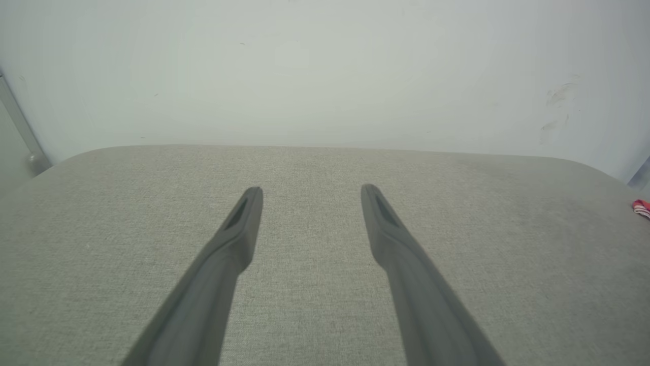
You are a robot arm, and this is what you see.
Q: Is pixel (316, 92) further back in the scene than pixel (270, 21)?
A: yes
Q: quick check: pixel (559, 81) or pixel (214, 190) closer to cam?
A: Pixel (214, 190), it seems.
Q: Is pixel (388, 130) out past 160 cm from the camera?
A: no
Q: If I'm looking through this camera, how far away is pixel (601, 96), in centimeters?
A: Estimated at 67.2 cm.
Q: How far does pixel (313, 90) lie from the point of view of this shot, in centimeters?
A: Pixel (313, 90) sits about 60.1 cm away.
